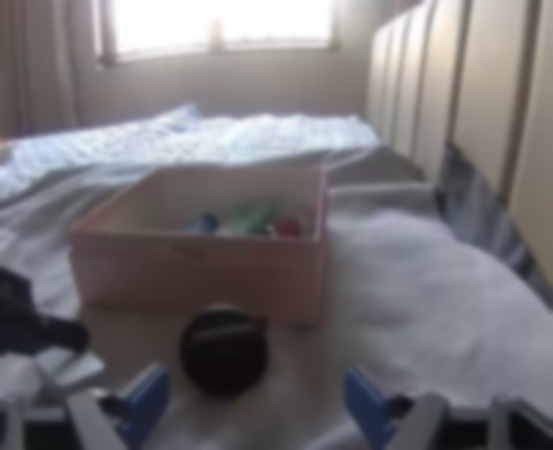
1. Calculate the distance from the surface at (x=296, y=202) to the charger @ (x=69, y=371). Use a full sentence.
Measured in 3D, the distance from the surface at (x=296, y=202) to the charger @ (x=69, y=371) is 0.3 metres.
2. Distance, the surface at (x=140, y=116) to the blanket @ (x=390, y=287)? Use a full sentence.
The distance from the surface at (x=140, y=116) to the blanket @ (x=390, y=287) is 2.3 metres.
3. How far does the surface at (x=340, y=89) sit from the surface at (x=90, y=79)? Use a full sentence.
The real-world distance between the surface at (x=90, y=79) and the surface at (x=340, y=89) is approximately 1.4 metres.
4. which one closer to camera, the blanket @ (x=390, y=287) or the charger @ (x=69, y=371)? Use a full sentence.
Between the blanket @ (x=390, y=287) and the charger @ (x=69, y=371), the one more in the foreground is the charger.
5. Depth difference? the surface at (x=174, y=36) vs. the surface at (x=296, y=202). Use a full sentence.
The surface at (x=174, y=36) is farther from the camera than the surface at (x=296, y=202) by 1.7 metres.
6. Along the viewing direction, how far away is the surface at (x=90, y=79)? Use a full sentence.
The camera sees the surface at (x=90, y=79) at a depth of 2.2 metres.
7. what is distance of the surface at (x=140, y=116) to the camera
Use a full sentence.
From where the picture was taken, the surface at (x=140, y=116) is about 2.3 metres away.
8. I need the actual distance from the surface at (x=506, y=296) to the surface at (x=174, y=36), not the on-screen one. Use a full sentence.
Taking depth into account, the surface at (x=506, y=296) and the surface at (x=174, y=36) are 2.4 metres apart.
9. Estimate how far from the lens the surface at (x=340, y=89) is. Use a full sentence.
Along the camera's viewing axis, the surface at (x=340, y=89) is 2.2 metres out.
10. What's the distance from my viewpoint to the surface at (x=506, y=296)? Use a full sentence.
From where the picture was taken, the surface at (x=506, y=296) is about 0.3 metres away.
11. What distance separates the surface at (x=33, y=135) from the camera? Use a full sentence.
The range from the camera to the surface at (x=33, y=135) is 2.2 metres.
